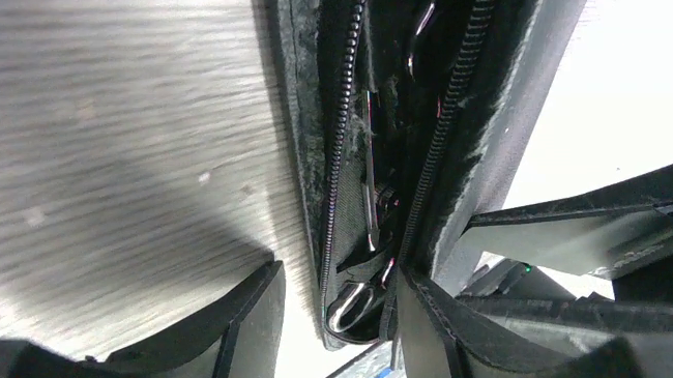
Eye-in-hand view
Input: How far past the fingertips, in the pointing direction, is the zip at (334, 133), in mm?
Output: 5 millimetres.
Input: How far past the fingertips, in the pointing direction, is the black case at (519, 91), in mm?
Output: 16 millimetres.
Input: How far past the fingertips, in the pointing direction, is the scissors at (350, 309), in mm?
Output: 5 millimetres.
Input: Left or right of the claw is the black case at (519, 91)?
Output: Right.
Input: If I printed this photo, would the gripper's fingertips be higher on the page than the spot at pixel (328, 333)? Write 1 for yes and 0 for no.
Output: 1.
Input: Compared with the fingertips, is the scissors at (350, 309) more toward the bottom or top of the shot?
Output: Bottom.
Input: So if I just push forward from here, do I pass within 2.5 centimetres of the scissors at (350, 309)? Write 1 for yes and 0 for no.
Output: 0
